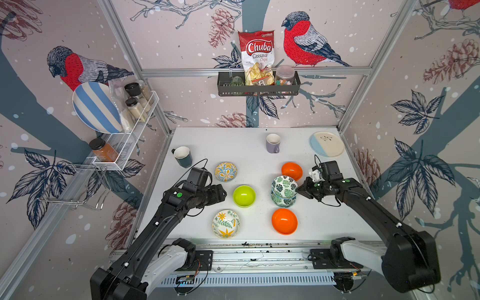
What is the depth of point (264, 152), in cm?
113.5
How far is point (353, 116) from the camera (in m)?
1.153
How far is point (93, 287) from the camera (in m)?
0.385
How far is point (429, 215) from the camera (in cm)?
68.0
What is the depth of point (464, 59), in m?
0.564
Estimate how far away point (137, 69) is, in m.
0.913
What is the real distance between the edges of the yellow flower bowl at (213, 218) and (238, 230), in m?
0.121
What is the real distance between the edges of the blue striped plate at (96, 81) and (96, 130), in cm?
19.5
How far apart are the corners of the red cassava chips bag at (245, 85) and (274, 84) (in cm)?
15.0
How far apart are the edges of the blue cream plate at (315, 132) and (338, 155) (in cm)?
20.9
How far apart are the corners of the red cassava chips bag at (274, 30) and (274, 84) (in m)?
0.238
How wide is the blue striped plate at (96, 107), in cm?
13.4
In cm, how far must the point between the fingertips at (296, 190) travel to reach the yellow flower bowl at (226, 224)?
35.5
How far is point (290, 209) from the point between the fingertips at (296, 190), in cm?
10.1
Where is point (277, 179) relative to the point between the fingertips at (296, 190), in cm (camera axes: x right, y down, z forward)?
-8.0, -4.6, 4.4
